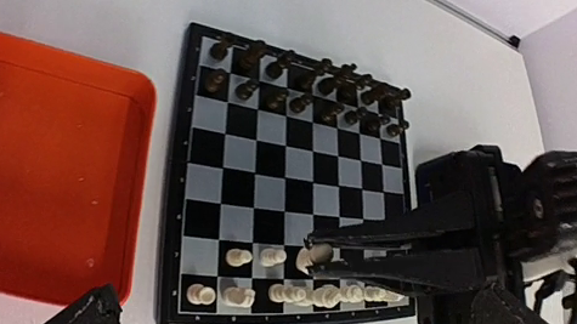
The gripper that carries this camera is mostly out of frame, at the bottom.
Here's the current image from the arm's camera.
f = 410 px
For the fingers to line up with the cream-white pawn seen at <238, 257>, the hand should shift 2 inches left.
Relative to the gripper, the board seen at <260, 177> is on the left.
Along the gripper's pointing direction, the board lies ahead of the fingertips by 10 inches.
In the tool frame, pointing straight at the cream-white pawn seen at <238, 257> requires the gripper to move down.
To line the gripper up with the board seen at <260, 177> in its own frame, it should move 1 inch left and 5 inches down.
